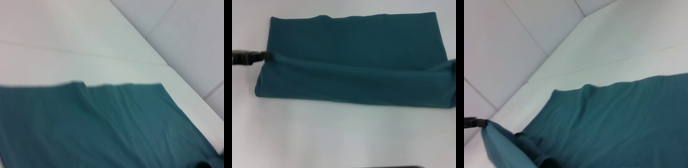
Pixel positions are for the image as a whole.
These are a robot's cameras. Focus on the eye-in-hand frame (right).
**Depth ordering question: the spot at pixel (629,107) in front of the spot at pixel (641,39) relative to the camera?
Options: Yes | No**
Yes

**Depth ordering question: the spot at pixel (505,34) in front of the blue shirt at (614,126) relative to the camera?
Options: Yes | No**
No

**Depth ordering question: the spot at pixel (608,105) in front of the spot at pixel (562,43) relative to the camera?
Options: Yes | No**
Yes

